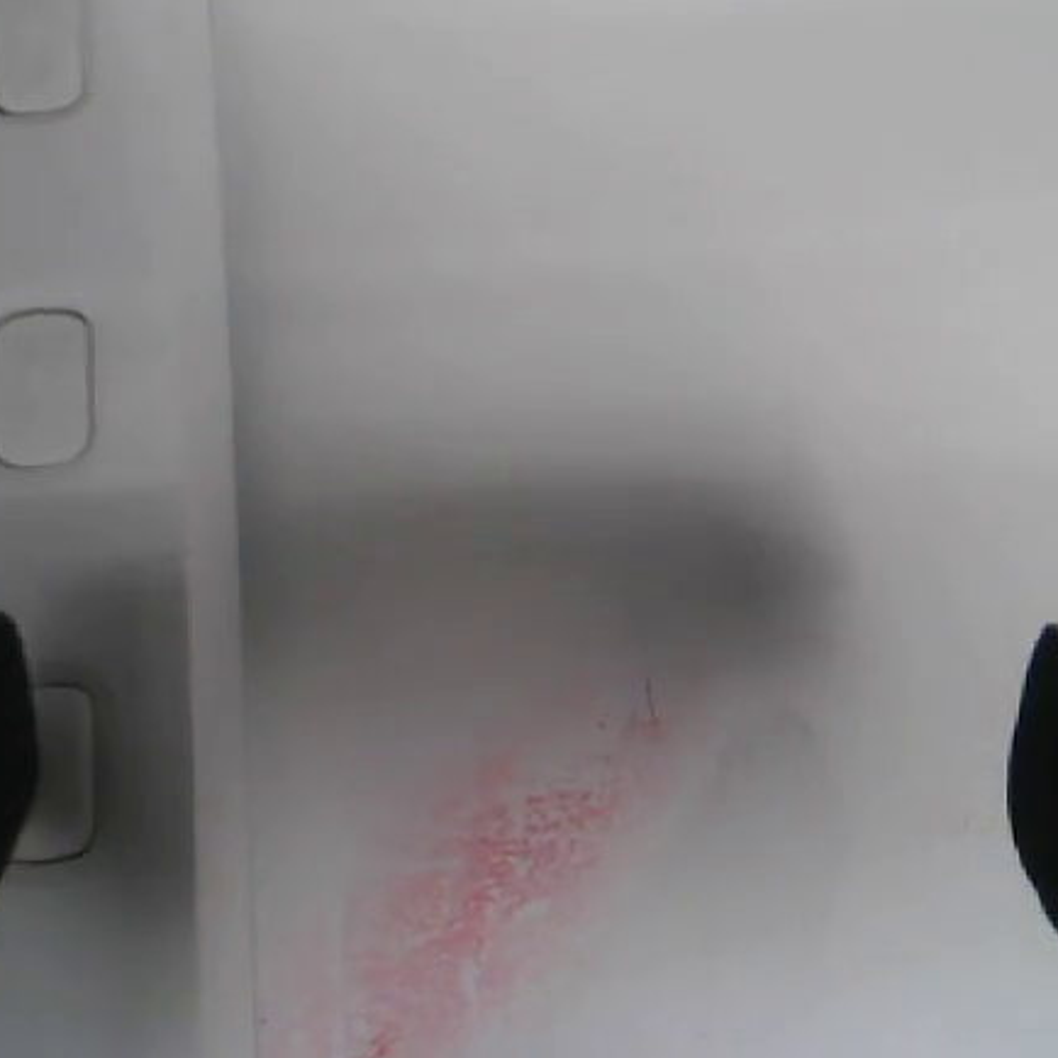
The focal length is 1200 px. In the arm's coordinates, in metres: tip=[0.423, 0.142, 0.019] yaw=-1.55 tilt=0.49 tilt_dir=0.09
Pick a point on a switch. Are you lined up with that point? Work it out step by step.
Switch: at (42, 349)
Spot straight below the gripper: (525, 729)
Offset right in the picture ≈ -0.053 m
Offset up in the picture ≈ 0.043 m
Picture right, in the arm's axes = (cos(yaw), sin(yaw)) = (cos(-1.55), sin(-1.55)) = (0.021, -1.000)
Picture up, in the arm's axes = (-sin(yaw), cos(yaw)) = (1.000, 0.021)
Move = offset right × picture right + offset up × picture up = -0.053 × (0.021, -1.000) + 0.043 × (1.000, 0.021) = (0.042, 0.054) m
Target = tip + move = (0.423, 0.142) + (0.042, 0.054) = (0.465, 0.196) m
Distance to move = √(0.042² + 0.054²) = 0.068 m
Lined up (within 0.02 m)? 0.068 ≥ 0.02, so no
